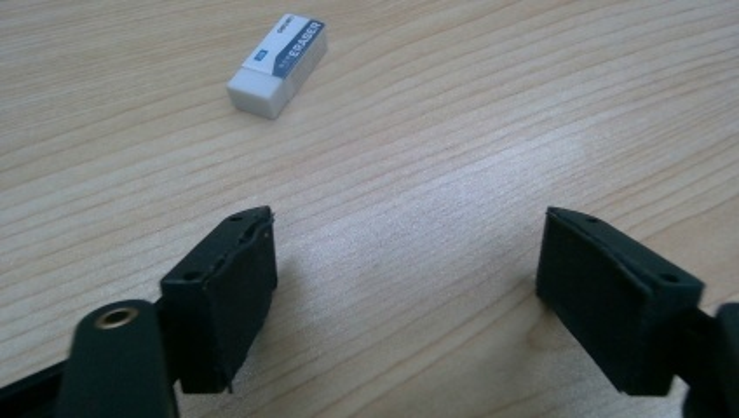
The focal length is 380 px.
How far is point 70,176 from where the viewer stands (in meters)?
0.12

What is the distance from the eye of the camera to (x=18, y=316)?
9.9cm

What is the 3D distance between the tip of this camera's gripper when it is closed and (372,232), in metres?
0.009

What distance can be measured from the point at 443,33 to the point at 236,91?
87 mm

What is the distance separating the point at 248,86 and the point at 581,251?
0.355 feet

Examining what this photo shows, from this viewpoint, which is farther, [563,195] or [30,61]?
[30,61]

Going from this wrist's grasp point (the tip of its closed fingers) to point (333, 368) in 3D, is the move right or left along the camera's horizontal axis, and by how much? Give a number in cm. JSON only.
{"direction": "left", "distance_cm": 1.8}

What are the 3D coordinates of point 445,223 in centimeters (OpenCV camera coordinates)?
(2.3, 0.4, 11.3)

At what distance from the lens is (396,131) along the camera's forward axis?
13.0cm

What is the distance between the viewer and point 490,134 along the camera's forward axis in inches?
5.09

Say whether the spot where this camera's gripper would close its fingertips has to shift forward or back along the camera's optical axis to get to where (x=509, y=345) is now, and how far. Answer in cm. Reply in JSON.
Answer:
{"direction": "back", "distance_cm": 1.7}

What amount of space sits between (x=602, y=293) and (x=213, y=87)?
138 mm

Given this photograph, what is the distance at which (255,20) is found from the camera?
16.0cm

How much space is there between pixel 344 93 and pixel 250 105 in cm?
3.4

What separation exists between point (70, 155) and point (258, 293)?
0.10 m

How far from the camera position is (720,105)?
136 millimetres

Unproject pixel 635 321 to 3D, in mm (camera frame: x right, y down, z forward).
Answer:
(44, 19, 62)

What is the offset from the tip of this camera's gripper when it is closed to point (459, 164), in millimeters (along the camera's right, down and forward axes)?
(20, -22, 10)

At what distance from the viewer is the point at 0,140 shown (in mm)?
128

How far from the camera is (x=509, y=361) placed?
94 millimetres

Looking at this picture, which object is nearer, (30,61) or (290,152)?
(290,152)

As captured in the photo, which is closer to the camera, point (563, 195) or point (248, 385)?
point (248, 385)

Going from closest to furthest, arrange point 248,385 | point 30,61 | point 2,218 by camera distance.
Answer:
point 248,385 < point 2,218 < point 30,61

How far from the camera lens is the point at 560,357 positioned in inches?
3.73

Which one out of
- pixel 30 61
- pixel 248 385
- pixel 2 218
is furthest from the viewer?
pixel 30 61

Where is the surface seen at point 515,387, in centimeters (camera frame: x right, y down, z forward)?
(3.5, 4.3, 9.1)

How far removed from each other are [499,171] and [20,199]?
0.15m
